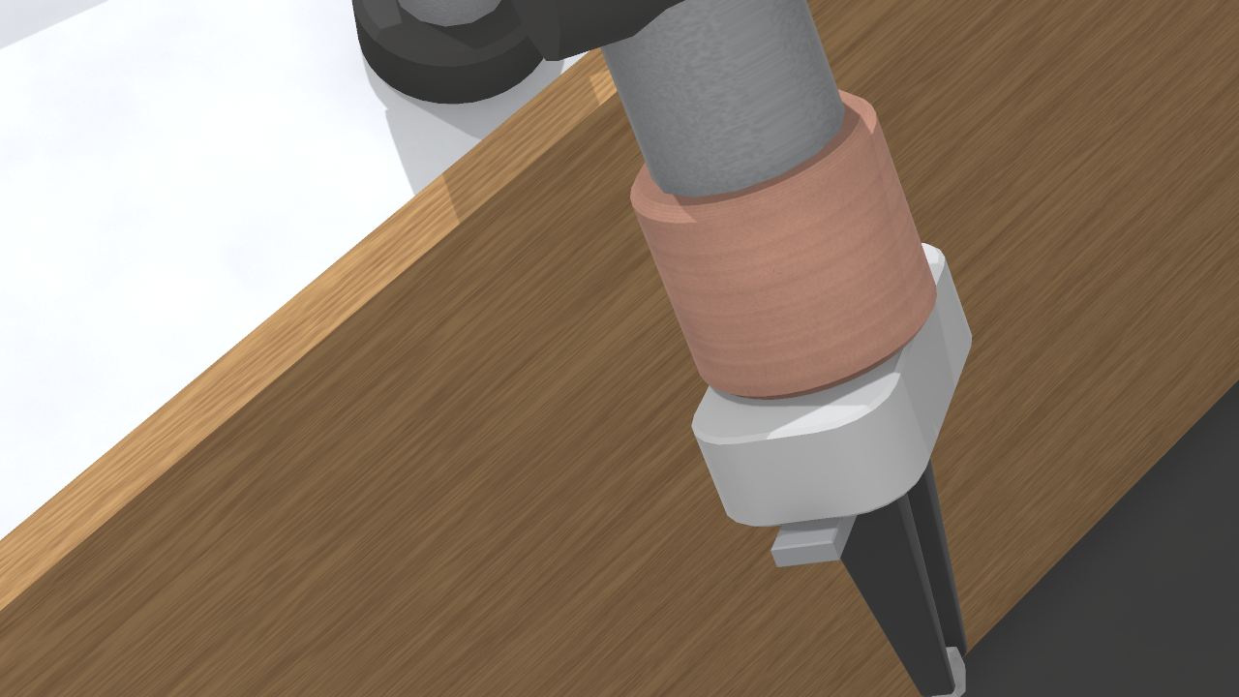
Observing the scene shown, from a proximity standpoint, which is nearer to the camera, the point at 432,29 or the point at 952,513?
the point at 432,29

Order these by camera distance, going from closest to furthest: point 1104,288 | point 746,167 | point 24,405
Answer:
point 746,167, point 24,405, point 1104,288

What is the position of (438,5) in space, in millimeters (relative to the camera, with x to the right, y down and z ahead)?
(-75, -141, 1119)

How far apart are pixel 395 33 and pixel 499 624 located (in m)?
0.287

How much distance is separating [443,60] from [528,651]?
1.050 feet

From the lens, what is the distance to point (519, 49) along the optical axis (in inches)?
44.66

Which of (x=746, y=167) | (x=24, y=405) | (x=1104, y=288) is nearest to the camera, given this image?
(x=746, y=167)

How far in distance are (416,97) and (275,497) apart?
23.0cm

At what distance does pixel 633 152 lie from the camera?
1032 millimetres

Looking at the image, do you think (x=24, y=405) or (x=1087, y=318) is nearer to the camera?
(x=24, y=405)

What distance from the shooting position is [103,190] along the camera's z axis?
3.723 feet

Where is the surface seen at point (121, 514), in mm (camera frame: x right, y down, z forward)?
(-167, 56, 909)

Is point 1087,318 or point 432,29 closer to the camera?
point 432,29

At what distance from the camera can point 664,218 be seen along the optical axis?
65.0cm

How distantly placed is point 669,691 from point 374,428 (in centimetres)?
54.6

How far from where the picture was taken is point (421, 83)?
3.737 feet

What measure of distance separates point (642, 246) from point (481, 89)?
10.7 cm

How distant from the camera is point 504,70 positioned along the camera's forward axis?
113.8cm

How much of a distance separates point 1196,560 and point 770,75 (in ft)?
4.995

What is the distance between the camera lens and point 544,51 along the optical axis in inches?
25.13

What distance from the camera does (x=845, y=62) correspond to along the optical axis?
113.3 centimetres

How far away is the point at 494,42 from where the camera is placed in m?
1.126

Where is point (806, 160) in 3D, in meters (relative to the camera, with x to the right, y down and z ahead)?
(0.044, -0.045, 0.644)
